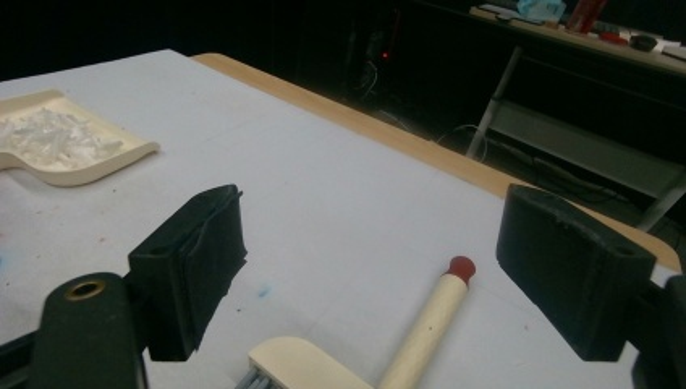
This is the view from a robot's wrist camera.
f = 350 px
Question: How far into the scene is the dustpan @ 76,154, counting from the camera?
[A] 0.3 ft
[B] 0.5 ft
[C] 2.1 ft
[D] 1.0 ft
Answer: D

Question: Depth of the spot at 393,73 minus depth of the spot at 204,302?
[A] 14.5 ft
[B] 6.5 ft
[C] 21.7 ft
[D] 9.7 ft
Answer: B

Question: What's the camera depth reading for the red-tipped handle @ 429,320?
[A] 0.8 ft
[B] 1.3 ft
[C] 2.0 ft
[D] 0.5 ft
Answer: A

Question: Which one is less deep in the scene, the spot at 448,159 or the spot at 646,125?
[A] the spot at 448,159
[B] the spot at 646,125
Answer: A

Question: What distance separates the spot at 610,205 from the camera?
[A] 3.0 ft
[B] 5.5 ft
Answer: B

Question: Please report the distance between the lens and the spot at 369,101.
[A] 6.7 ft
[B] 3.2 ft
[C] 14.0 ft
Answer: A

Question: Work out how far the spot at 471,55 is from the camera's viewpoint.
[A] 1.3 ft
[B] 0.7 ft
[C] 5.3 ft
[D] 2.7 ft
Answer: C

